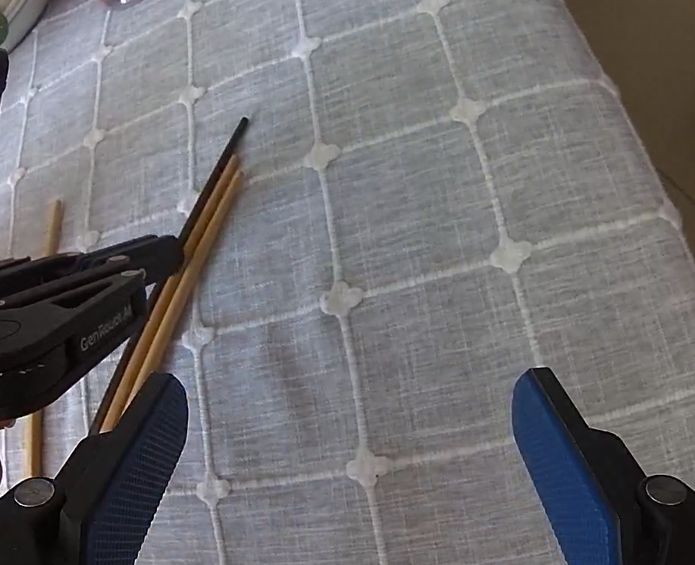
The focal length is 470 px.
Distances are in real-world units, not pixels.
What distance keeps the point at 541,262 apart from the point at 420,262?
1.95 inches

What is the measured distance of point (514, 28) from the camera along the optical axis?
24.2 cm

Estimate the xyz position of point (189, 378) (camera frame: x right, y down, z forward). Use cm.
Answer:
(-7.2, 4.5, 24.7)

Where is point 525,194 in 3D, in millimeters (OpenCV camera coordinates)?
(73, -35, 219)

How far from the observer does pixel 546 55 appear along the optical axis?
0.233 m

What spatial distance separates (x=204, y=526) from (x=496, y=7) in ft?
0.925

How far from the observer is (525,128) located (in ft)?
0.742

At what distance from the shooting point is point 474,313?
0.213 metres

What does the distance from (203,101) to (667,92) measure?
1.603 ft

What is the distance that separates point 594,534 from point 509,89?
207mm

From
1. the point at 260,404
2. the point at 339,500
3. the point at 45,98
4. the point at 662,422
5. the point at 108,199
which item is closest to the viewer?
the point at 662,422

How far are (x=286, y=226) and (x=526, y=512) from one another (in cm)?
16.0

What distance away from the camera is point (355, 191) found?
24.6 cm

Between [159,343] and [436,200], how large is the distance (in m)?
0.143

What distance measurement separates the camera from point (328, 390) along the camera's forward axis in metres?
0.225

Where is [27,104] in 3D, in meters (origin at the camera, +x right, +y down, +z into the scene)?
(-0.239, -0.126, 0.348)

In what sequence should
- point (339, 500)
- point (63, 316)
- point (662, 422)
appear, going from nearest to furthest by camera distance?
point (63, 316) → point (662, 422) → point (339, 500)

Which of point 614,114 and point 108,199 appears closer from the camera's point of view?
point 614,114

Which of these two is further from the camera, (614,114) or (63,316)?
(614,114)

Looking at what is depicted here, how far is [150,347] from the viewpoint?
0.252 m

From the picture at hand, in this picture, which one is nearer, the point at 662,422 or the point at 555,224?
the point at 662,422

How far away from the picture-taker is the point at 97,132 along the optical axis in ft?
1.031

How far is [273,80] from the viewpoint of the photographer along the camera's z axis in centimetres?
28.1
